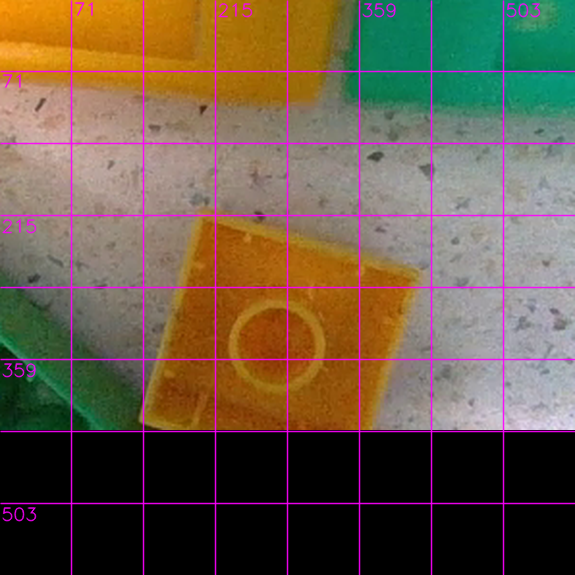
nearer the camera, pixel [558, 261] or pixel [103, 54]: pixel [103, 54]
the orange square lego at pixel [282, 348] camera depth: 0.108 metres
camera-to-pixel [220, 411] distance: 0.106 metres
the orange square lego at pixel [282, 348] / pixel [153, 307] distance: 0.029 metres
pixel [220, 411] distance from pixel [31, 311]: 0.037 metres
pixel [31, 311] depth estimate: 0.119 metres
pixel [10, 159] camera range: 0.125 metres
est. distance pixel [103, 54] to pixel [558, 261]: 0.079 metres
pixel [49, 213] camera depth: 0.126 metres
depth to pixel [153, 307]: 0.126 metres
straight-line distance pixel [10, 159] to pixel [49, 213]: 0.011 metres
